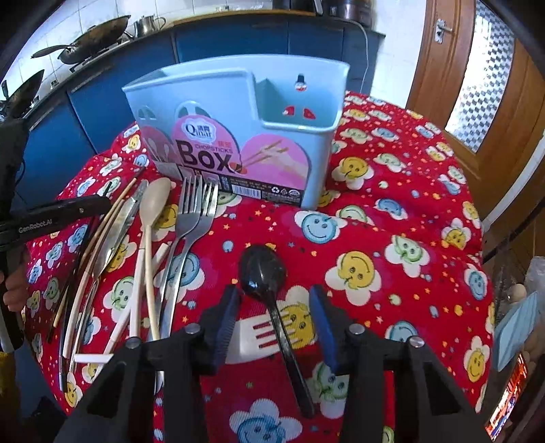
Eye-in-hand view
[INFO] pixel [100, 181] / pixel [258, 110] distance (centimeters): 25
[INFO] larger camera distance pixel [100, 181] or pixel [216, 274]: pixel [100, 181]
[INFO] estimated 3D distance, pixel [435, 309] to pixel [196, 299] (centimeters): 17
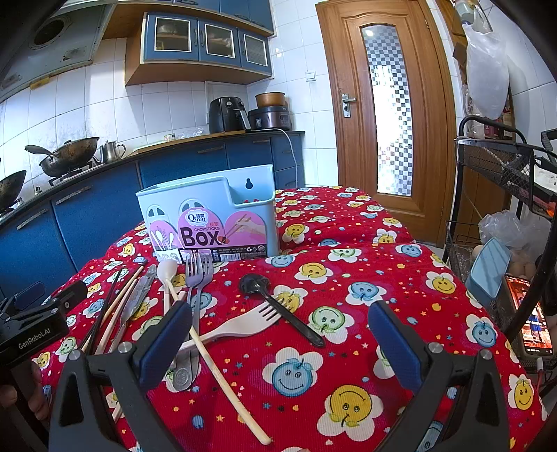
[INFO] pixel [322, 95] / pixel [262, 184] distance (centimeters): 146
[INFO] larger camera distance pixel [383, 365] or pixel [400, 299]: pixel [400, 299]
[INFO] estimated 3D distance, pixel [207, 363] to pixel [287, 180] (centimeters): 148
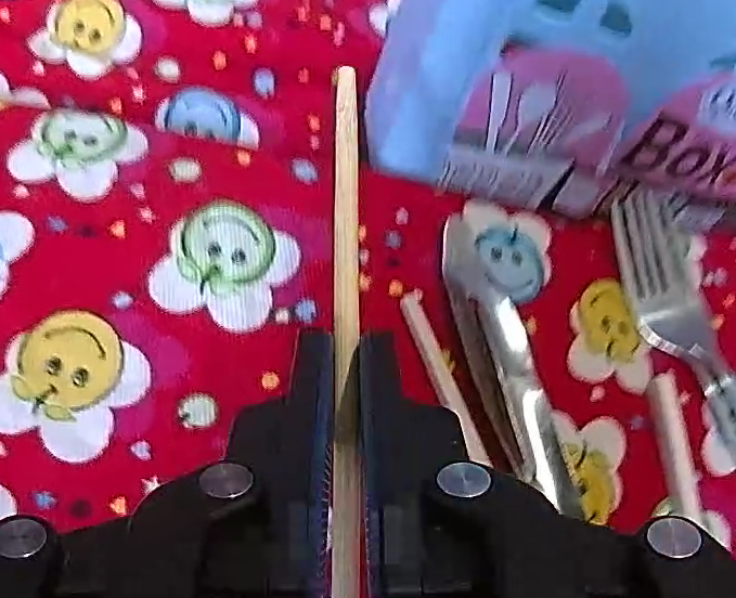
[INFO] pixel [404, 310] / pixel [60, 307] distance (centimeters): 9
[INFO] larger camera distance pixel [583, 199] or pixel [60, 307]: pixel [583, 199]
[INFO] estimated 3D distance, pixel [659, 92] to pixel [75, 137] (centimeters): 18
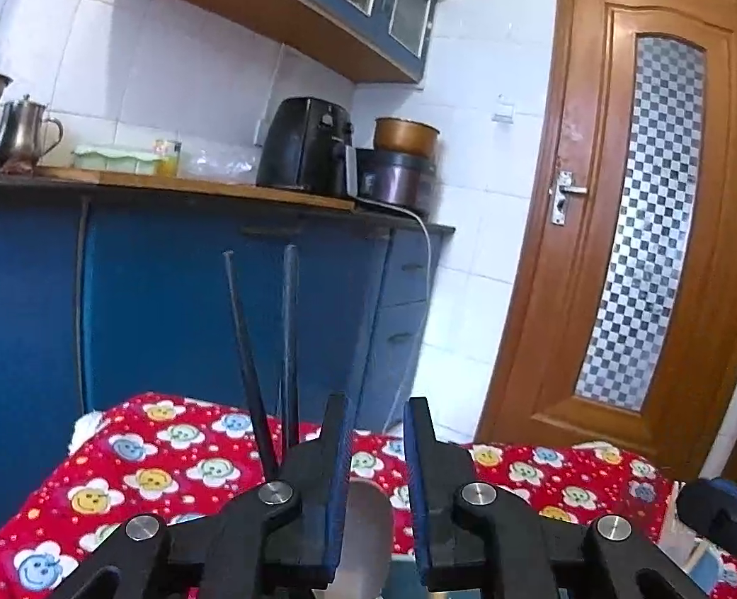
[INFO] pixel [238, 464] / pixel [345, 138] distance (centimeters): 105
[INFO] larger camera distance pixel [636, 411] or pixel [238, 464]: pixel [636, 411]
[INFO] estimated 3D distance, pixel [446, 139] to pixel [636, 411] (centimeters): 119
